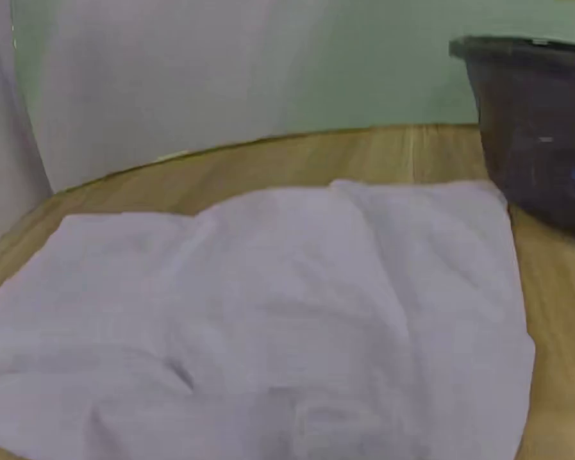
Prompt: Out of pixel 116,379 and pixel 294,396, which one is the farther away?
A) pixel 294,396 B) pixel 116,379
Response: B

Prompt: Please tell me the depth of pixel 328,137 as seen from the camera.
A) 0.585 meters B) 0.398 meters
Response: A

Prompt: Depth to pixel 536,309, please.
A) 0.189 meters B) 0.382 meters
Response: A

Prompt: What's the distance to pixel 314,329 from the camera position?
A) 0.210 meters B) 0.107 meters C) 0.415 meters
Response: A

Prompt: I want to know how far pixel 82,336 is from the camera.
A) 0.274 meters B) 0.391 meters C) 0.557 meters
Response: A

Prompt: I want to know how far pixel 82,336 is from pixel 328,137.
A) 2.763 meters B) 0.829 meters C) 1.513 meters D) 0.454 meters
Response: D

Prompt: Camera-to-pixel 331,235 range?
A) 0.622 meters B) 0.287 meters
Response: B

